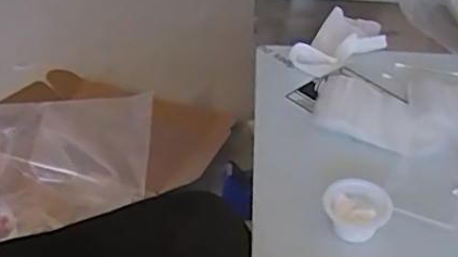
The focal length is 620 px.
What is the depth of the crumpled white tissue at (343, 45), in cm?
71.3
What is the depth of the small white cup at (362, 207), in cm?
51.3
